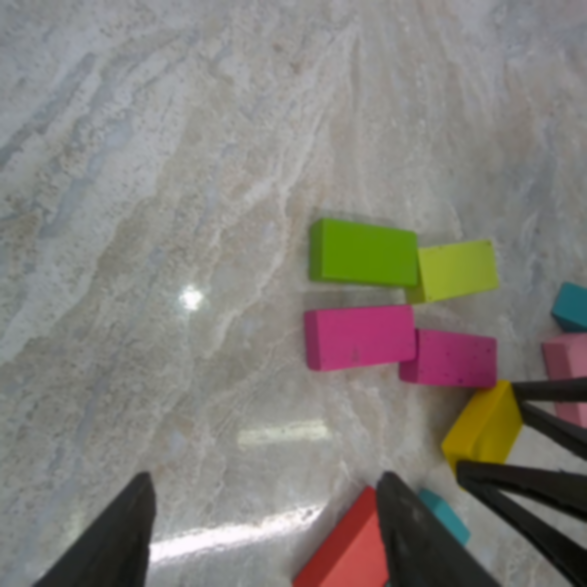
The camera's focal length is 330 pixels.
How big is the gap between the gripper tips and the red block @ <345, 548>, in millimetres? 98 mm
